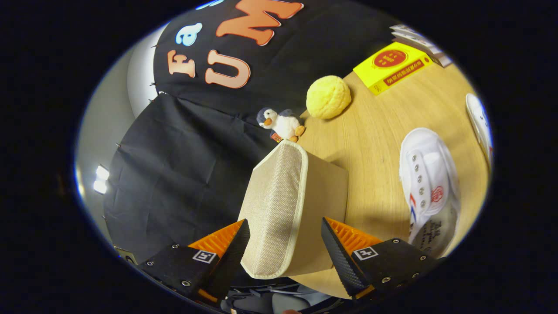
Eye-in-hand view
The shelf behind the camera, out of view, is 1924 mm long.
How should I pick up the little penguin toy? Grip it gently around its body so you don't squash it or pull at its parts.
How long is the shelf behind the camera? 1924 mm
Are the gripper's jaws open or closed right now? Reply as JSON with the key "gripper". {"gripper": "open"}
Work out which of the spot at <165, 123> and the spot at <295, 233> is closer to the camera. spot at <295, 233>
Let me know the depth of the beige woven fabric lid near <274, 205>. Give it in centimetres. Leave out the unit. 19.3
I'd like to know which is nearer the camera: the spot at <360, 141> or the spot at <212, 212>. spot at <360, 141>
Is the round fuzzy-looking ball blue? No, it's yellow.
How far is the spot at <355, 225> from me, looking through this camera (centimetres)? Leave out the unit. 22.5
